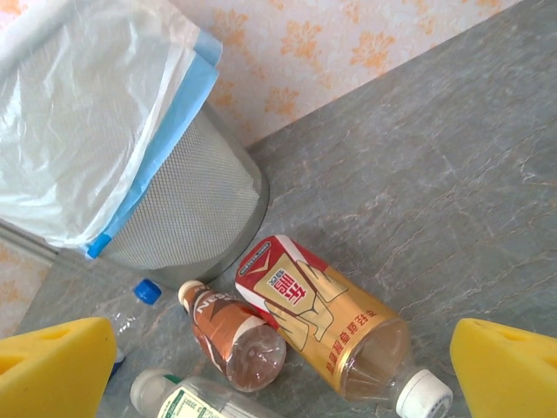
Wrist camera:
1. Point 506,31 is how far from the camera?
37.5 cm
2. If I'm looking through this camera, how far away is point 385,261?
29.7 cm
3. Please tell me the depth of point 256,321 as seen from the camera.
26.9 cm
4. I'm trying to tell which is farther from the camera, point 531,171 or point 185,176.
Point 185,176
